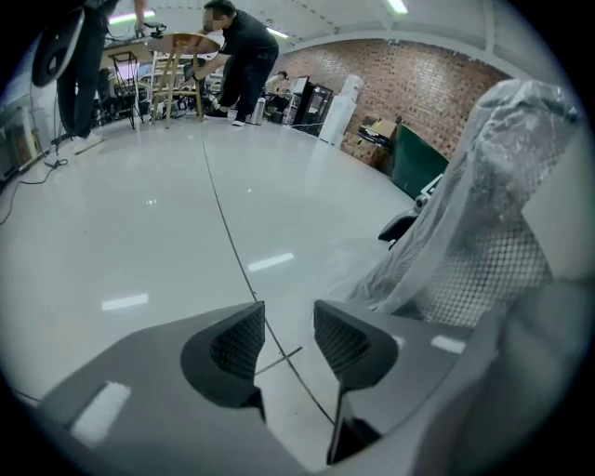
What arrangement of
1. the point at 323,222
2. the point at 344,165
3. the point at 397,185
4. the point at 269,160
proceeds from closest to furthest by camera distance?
the point at 323,222
the point at 269,160
the point at 344,165
the point at 397,185

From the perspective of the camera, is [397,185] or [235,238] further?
[397,185]

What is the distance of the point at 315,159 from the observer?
2.627 ft

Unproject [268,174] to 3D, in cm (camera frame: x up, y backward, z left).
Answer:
(20.6, -43.8, 8.0)

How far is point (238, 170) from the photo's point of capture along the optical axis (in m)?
0.40

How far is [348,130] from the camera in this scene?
6.807 feet

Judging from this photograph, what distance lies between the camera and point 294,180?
18.06 inches

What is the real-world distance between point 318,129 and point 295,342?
3302mm

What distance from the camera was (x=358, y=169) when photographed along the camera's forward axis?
1.08 m

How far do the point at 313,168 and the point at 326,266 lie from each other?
1.806 feet

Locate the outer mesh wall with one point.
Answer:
(502, 157)

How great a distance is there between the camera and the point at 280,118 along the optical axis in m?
2.47

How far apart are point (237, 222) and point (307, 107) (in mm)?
3301

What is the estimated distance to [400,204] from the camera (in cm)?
77.4

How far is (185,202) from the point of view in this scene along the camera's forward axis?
0.808 feet

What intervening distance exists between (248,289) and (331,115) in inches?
109.39

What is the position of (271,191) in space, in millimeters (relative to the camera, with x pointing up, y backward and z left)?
(123, -367, 56)

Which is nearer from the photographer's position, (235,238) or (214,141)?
(235,238)
